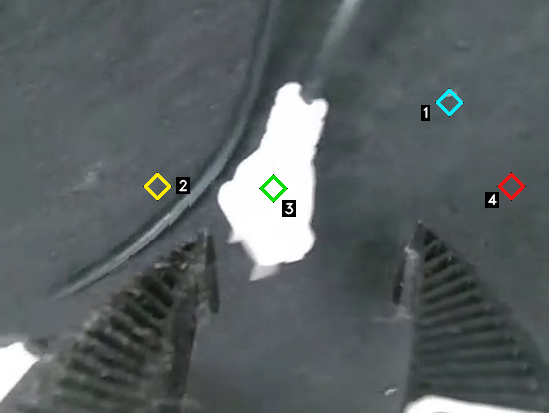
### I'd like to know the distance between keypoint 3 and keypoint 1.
4.5 cm.

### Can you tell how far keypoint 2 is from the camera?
14.3 cm.

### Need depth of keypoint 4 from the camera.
14.1 cm.

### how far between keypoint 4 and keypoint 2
8.7 cm.

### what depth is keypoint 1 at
13.0 cm.

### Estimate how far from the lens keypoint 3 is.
13.8 cm.

